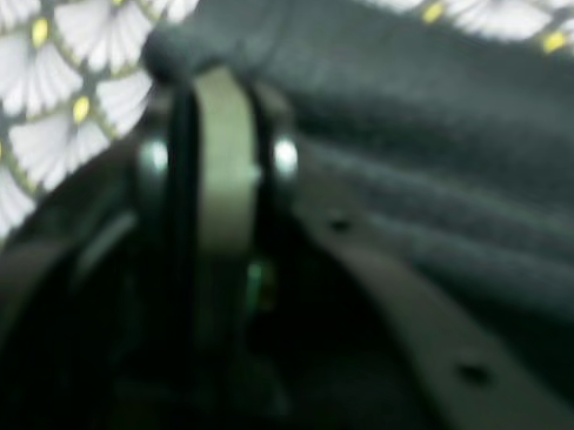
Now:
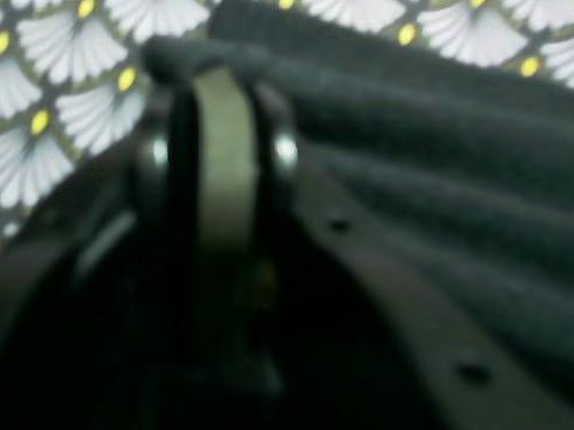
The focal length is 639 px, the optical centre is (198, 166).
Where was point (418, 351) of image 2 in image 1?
on the gripper
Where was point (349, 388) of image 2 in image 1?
on the gripper
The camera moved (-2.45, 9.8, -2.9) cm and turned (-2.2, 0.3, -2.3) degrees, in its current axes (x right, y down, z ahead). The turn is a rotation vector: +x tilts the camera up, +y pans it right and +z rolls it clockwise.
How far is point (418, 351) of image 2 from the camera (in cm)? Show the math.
In image 1: it moves with the camera, so can't triangulate
Depth ≈ 6.4 cm
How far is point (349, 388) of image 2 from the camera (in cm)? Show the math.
In image 1: it moves with the camera, so can't triangulate
Depth ≈ 7.7 cm
